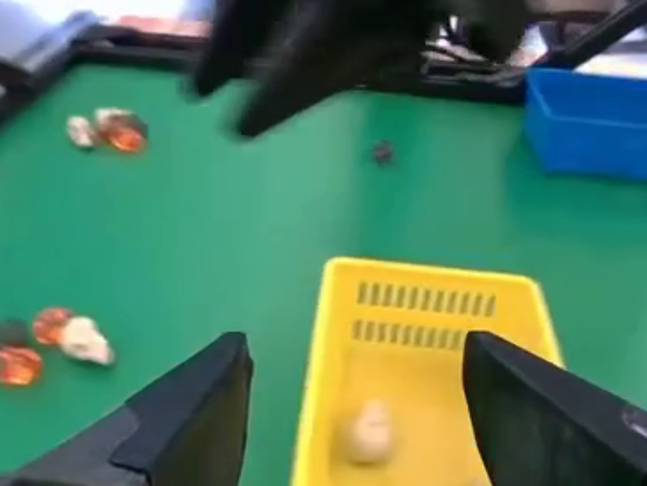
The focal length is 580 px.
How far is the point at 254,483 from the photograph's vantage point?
0.264m

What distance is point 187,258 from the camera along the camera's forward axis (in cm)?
39.0

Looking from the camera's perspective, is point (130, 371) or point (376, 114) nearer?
point (130, 371)

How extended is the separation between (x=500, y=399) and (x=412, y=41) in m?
0.176

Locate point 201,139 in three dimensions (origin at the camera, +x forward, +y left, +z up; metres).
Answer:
(0.525, 0.113, 0.094)

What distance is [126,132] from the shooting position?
49.9 centimetres

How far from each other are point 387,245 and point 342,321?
0.111 m

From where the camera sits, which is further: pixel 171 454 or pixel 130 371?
pixel 130 371

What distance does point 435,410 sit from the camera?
11.89 inches

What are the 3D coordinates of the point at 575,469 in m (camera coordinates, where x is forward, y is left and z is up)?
(0.070, -0.031, -0.028)

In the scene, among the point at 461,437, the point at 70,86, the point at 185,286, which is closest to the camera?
the point at 461,437

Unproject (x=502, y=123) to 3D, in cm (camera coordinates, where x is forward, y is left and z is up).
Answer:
(59.6, -18.2, 12.2)

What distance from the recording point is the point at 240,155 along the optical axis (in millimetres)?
506

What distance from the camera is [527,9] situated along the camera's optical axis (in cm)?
20.8

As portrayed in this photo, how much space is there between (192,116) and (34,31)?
9.234 ft

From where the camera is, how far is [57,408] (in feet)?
0.942

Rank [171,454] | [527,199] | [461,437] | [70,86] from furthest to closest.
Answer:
[70,86] > [527,199] > [461,437] > [171,454]

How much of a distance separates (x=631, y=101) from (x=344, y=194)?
11.80 inches

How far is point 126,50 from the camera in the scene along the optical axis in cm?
64.9

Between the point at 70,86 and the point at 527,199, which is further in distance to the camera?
the point at 70,86

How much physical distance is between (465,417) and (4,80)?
20.33 inches

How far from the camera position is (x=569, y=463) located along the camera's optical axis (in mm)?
71

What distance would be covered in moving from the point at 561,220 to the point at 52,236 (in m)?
0.384
